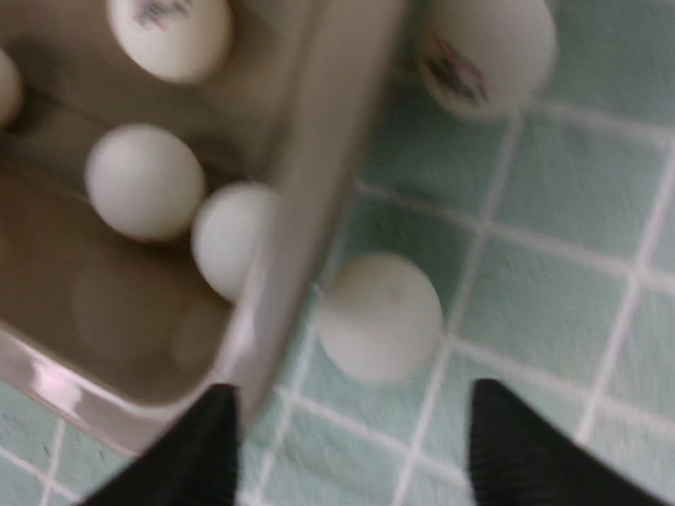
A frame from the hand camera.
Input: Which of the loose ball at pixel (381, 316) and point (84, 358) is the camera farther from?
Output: the loose ball at pixel (381, 316)
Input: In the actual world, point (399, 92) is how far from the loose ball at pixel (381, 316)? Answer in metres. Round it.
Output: 0.08 metres
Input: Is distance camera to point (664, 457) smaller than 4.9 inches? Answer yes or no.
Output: no
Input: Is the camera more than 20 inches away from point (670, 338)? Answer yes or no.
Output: no
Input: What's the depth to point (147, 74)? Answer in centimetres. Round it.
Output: 26 centimetres
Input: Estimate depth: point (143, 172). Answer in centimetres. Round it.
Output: 22 centimetres
